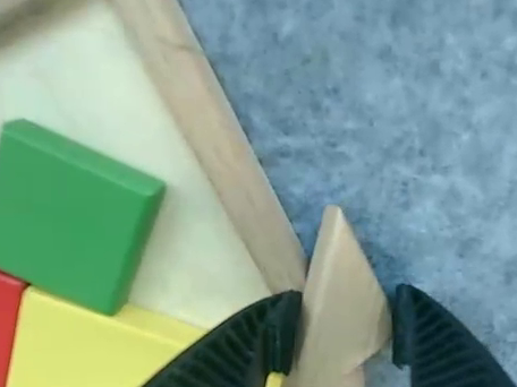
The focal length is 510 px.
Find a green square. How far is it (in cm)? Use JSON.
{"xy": [69, 214], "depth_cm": 11.0}
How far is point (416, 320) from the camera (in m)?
0.107
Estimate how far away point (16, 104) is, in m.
0.111
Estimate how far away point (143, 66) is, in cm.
10.6
